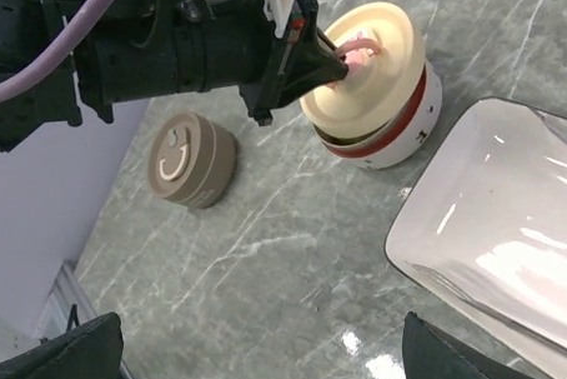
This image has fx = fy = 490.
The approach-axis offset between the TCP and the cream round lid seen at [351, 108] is 11.3 inches.
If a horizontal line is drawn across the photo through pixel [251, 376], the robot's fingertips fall above it.
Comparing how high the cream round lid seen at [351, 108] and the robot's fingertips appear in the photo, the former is higher.
